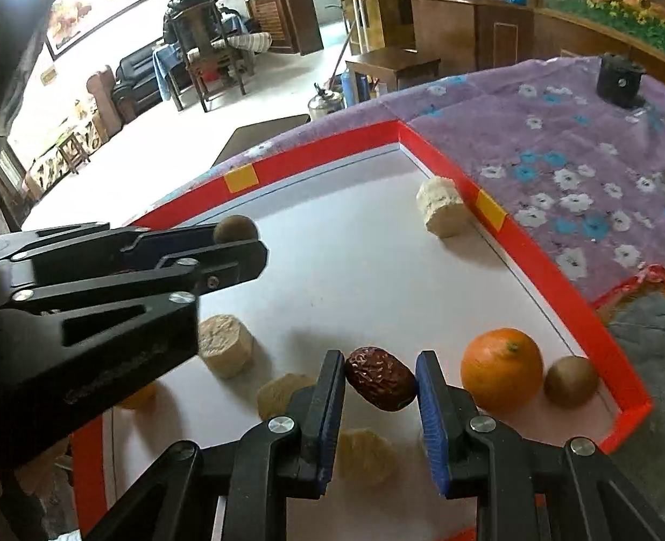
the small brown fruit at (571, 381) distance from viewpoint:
10.1 cm
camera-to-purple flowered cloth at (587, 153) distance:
21.5 cm
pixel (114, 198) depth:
204.5 cm
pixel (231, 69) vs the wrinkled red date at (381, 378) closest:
the wrinkled red date at (381, 378)
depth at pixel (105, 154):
285.9 cm
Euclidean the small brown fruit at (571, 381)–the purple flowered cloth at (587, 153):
22.7 cm
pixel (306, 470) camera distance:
6.6 cm
